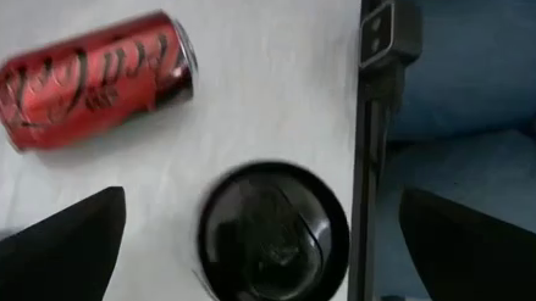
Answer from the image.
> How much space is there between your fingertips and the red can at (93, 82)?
15.2 centimetres away.
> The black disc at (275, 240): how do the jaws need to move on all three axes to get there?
0.8 centimetres to the right, 2.6 centimetres down and 1.9 centimetres forward in the gripper frame.
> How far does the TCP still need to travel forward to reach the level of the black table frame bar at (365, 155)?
Approx. 19.5 centimetres.
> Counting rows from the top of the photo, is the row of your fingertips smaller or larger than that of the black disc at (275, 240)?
The row number is smaller for the fingertips.
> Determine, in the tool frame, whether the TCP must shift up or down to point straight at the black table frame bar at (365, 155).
For pointing at the black table frame bar at (365, 155), the required vertical shift in the tool frame is down.
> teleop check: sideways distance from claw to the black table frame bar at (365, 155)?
10.3 centimetres to the right, more or less.
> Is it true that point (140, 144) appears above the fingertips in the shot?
Yes.
